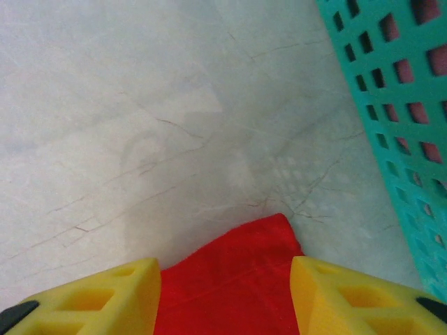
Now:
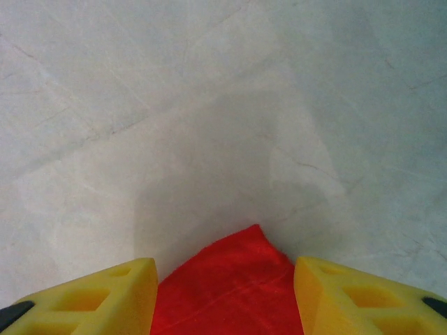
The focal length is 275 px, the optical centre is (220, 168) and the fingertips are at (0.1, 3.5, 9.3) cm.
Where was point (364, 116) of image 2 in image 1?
[213, 80]
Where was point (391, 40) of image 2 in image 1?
[231, 13]
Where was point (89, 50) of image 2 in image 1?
out of view
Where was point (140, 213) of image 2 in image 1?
out of view
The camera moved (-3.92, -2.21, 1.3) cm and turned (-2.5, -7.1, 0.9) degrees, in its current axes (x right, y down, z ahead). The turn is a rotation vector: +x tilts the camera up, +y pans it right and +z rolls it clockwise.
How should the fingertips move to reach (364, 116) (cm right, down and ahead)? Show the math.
In image 1: (213, 80)
Lens distortion: small
With the camera's turn undone = (213, 80) rotated by (2.5, 7.1, -0.9) degrees = (246, 66)
Disparity in x = 246 - 364 = -118 px
Pixels from centre = 246 - 220 = 26 px
Depth = (focal length * move right - pixels from centre * move ahead) / disparity = (275 * (-3.92) - 26 * 1.3) / (-118) = (-1078 - 33.8) / (-118) = -1111.8 / (-118) = 9.4 cm
Right of the camera = (x - centre x) * depth / focal length = (364 - 220) * 9.4 / 275 = 4.9 cm
Down from the camera = (y - centre y) * depth / focal length = (116 - 168) * 9.4 / 275 = -1.8 cm
From the fingertips = (right, down, depth) - fingertips = (4.9, -1.8, 9.4) - (0.1, 3.5, 9.3) = (4.8, -5.3, 0.1) cm
Between the fingers? no
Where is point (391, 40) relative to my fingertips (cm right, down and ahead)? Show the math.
In image 1: (231, 13)
Lens distortion: small
With the camera's turn undone = (231, 13) rotated by (2.5, 7.1, -0.9) degrees = (264, -6)
Disparity in x = 264 - 391 = -127 px
Pixels from centre = 264 - 220 = 44 px
Depth = (focal length * move right - pixels from centre * move ahead) / disparity = (275 * (-3.92) - 44 * 1.3) / (-127) = (-1078 - 57.2) / (-127) = -1135.2 / (-127) = 8.9 cm
Right of the camera = (x - centre x) * depth / focal length = (391 - 220) * 8.9 / 275 = 5.5 cm
Down from the camera = (y - centre y) * depth / focal length = (40 - 168) * 8.9 / 275 = -4.1 cm
From the fingertips = (right, down, depth) - fingertips = (5.5, -4.1, 8.9) - (0.1, 3.5, 9.3) = (5.4, -7.6, -0.4) cm
Between the fingers? no
